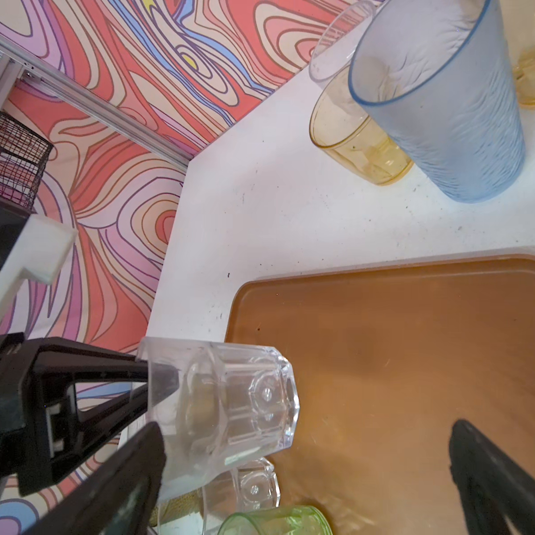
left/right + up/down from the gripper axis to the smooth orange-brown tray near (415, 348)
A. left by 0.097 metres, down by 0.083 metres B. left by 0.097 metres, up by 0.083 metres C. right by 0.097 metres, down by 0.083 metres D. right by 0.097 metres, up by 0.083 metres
C
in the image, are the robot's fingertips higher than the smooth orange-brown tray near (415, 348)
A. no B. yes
A
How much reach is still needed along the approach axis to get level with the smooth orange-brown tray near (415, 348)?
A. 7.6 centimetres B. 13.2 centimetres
B
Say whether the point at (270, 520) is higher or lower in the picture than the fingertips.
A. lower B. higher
A
